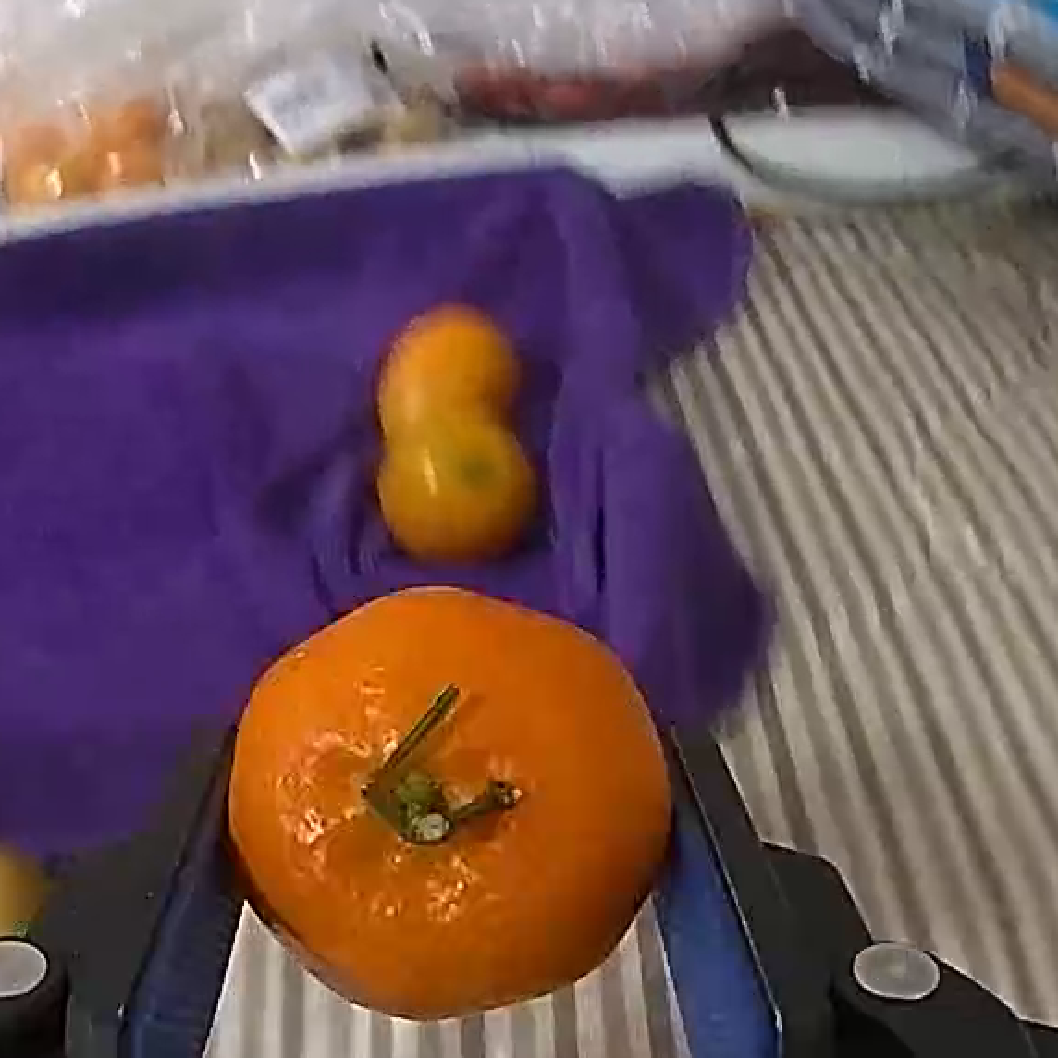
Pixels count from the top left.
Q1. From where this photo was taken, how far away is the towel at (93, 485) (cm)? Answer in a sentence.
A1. The range from the camera to the towel at (93, 485) is 30.3 cm.

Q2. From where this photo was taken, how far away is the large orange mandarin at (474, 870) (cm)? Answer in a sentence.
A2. The range from the camera to the large orange mandarin at (474, 870) is 9.3 cm.

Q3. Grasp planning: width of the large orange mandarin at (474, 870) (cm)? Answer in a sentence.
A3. Measured across, the large orange mandarin at (474, 870) comes to 4.0 cm.

